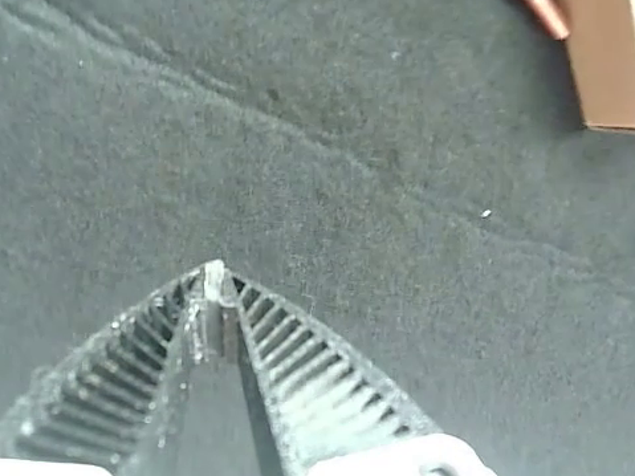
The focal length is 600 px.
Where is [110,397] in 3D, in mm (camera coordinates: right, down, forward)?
(-32, 25, 92)

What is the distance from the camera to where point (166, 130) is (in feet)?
0.669

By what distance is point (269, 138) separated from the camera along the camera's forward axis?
21.5cm

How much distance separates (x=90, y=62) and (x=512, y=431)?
9.49 inches

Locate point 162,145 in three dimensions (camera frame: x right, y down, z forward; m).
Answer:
(-0.054, -0.032, 0.204)

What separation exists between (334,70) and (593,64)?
104mm

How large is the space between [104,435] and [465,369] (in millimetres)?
213

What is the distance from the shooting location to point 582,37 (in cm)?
23.8

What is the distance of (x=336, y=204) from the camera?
0.234 m

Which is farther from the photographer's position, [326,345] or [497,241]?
[497,241]

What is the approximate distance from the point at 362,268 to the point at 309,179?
0.148 feet

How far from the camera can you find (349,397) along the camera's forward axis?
9.8 centimetres

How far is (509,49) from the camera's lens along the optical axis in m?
0.244

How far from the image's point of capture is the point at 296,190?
226 millimetres

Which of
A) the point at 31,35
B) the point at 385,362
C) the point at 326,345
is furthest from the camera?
the point at 385,362

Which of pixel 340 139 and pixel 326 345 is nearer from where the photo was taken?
pixel 326 345

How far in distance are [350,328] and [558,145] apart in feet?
0.384

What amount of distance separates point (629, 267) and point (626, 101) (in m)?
0.086

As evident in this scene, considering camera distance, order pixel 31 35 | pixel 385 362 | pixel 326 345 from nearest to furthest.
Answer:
1. pixel 326 345
2. pixel 31 35
3. pixel 385 362

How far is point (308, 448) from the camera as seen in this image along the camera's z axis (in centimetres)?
8.9

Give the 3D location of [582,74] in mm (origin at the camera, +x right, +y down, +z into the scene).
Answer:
(107, -66, 249)

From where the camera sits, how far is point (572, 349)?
290 millimetres
